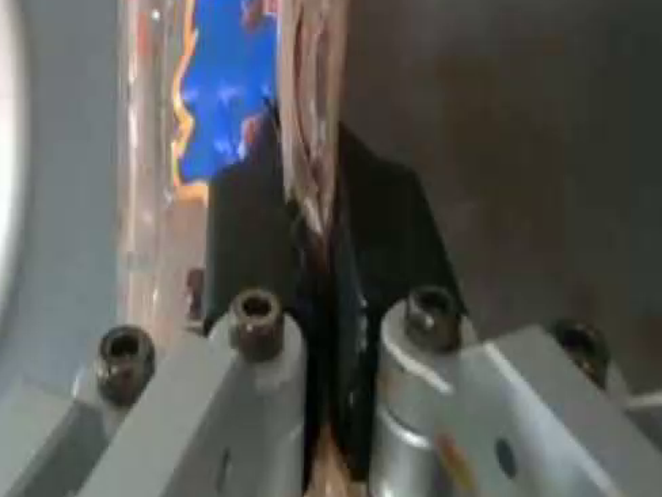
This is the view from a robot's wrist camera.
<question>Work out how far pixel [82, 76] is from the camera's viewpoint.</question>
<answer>260 mm</answer>
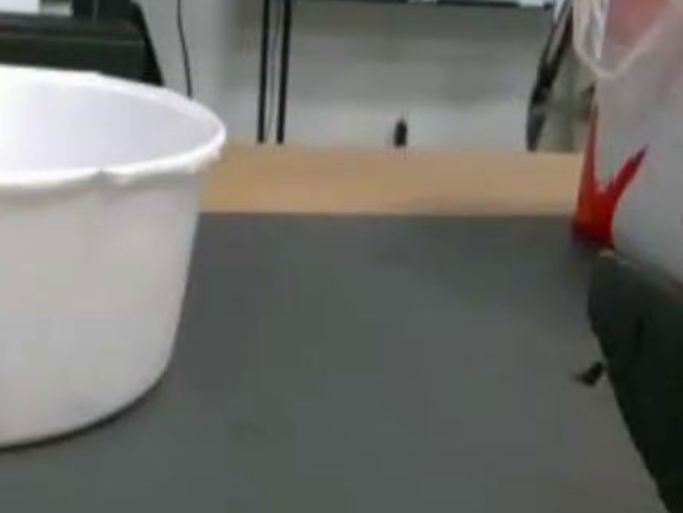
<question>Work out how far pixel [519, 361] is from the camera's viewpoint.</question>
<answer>449 mm</answer>
